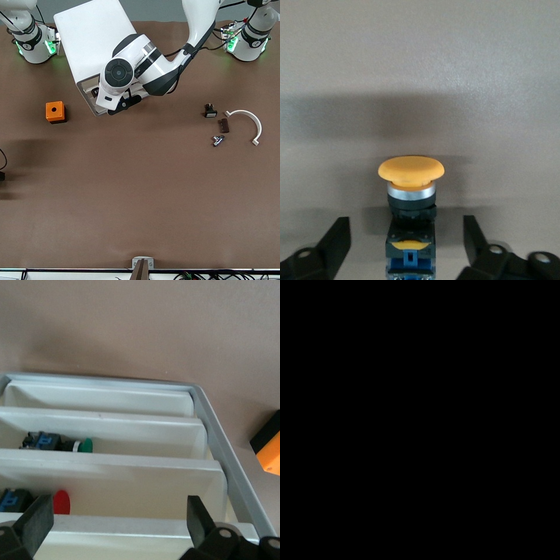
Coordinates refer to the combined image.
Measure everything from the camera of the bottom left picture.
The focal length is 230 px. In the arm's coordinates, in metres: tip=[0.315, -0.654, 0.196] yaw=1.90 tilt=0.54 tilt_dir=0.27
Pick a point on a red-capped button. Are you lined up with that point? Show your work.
Red-capped button: at (62, 501)
Going straight down, the gripper lands at: (120, 507)
Error right in the picture ≈ -0.065 m
Error up in the picture ≈ -0.052 m (as if seen from straight overhead; perspective puts the point's pixel above the landing spot)
Picture right, in the arm's axes = (cos(yaw), sin(yaw)) = (cos(1.90), sin(1.90)) = (-0.323, 0.946)
Picture up, in the arm's axes = (-sin(yaw), cos(yaw)) = (-0.946, -0.323)
Move = error right × picture right + error up × picture up = -0.065 × (-0.323, 0.946) + (-0.052) × (-0.946, -0.323) = (0.070, -0.045) m
Target = tip + move = (0.315, -0.654) + (0.070, -0.045) = (0.385, -0.699) m
Distance to move = √(0.070² + (-0.045)²) = 0.083 m
Lined up (within 0.02 m)? 0.083 ≥ 0.02, so no
